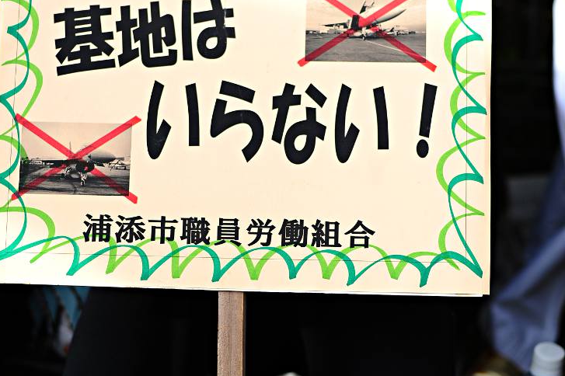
Query: Is the surface at (448, 58) less than 2m away from where the picture was taken? Return a boolean.
Result: true
Query: Determine whether the photo of fighter jet located at (360, 32) is positioned at a distance of less than 0.62m from the camera. Return a boolean.
Result: false
Query: From the viewpoint of this shot, is the handmade cardboard sign located at (242, 117) under 2.5m away? Return a boolean.
Result: true
Query: What distance is there between the handmade cardboard sign located at (242, 117) and the surface at (200, 3)? No need to be exact.
Result: Going straight from the handmade cardboard sign located at (242, 117) to the surface at (200, 3) covers 0.1m.
Query: Any idea how far the surface at (208, 34) is from the surface at (448, 58)? No need to be exact.
Result: As the crow flies, the surface at (208, 34) to the surface at (448, 58) is 0.2m.
Query: Looking at this photo, what's the depth of the surface at (208, 34)? No need to be exact.
Result: The camera is separated from the surface at (208, 34) by 1.3m.
Query: Tell me the distance from the viewpoint to the surface at (26, 311). No need to be exact.
Result: Relative to the camera, the surface at (26, 311) sits at a depth of 1.8m.
